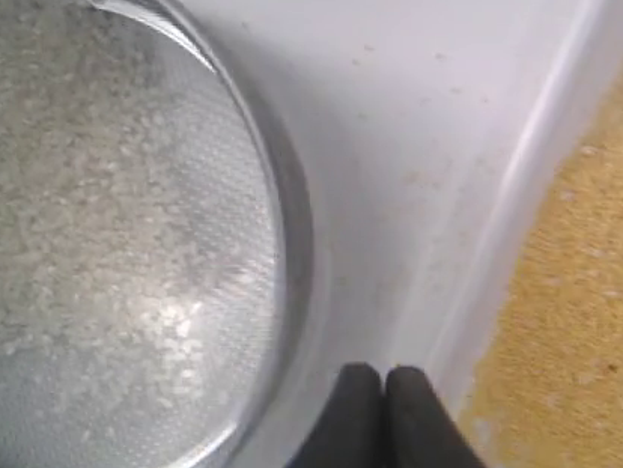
Measure how far the spot at (193, 178) and the spot at (551, 152) are from each other. Answer in mm. Just the number. 124
Is the spot at (298, 243) less than 600 mm from the camera? Reply YES or NO. YES.
How far apart, point to point, are the spot at (69, 413) and the spot at (38, 42) in mm? Just the number. 134
How far does the spot at (551, 152) lie from the point of view of this shot in mm? Just the number. 239
